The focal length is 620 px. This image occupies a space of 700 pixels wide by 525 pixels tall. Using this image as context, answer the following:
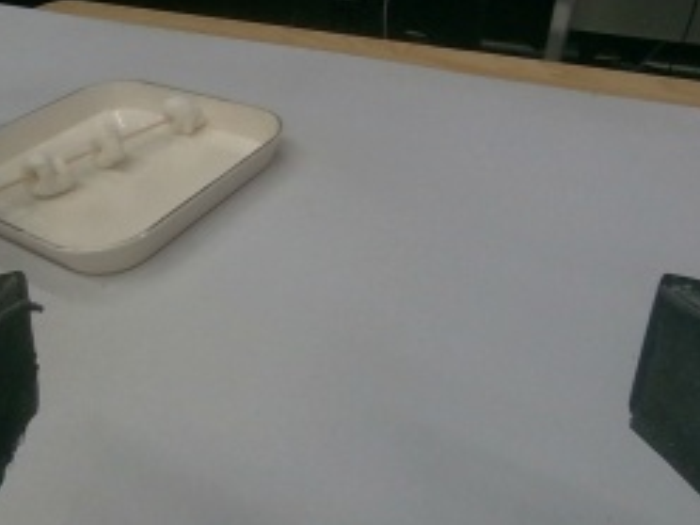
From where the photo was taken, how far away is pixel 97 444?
18.9 cm

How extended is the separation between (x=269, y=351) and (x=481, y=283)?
0.091 meters

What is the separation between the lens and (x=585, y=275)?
0.260 metres

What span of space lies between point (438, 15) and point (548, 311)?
1782mm

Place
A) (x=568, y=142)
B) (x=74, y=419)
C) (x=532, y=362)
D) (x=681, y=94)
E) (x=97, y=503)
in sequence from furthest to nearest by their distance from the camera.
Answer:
(x=681, y=94), (x=568, y=142), (x=532, y=362), (x=74, y=419), (x=97, y=503)

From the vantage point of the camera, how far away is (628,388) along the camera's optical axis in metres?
0.214

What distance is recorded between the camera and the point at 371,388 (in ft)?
0.694

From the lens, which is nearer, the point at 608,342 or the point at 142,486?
the point at 142,486

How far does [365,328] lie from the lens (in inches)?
9.19

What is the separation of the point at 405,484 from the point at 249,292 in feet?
0.333

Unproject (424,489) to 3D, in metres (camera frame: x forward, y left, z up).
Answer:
(0.182, -0.021, -0.066)

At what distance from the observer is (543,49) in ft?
5.735

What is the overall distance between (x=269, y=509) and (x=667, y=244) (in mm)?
203

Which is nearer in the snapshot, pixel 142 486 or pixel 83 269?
pixel 142 486

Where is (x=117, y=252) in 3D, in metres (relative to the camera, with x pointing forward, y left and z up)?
(0.244, 0.096, 0.004)

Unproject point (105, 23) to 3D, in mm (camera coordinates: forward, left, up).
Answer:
(543, 226, 221)

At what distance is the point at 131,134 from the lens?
1.174 feet

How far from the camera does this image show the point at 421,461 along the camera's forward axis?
0.189 meters

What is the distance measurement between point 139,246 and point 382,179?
0.130 meters

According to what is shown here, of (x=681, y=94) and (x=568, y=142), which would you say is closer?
(x=568, y=142)

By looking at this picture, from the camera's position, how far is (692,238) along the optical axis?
28.0 cm

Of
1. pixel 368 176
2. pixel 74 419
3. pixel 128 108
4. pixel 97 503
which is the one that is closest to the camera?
pixel 97 503

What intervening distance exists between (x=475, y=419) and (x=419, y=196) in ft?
0.437
